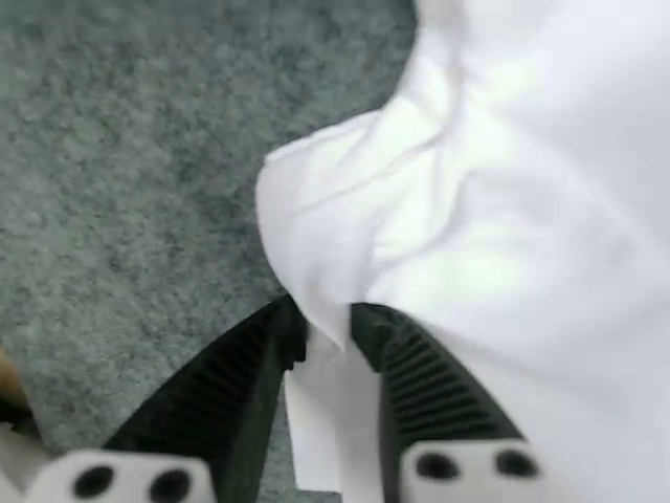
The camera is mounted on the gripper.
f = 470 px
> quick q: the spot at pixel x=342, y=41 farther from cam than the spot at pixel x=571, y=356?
no
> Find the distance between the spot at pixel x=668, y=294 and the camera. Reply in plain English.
Measured from the camera, the spot at pixel x=668, y=294 is 97 mm away.
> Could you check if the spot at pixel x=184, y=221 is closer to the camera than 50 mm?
no
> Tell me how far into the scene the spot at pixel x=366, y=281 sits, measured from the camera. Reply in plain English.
Along the camera's viewing axis, the spot at pixel x=366, y=281 is 109 mm out.
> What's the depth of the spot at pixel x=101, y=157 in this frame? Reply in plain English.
The estimated depth of the spot at pixel x=101, y=157 from the camera is 107 mm.
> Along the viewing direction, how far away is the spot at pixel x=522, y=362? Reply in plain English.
The distance from the camera to the spot at pixel x=522, y=362 comes out to 112 mm.
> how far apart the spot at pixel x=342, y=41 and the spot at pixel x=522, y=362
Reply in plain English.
From the spot at pixel x=342, y=41 to the spot at pixel x=522, y=362 it is 81 mm.
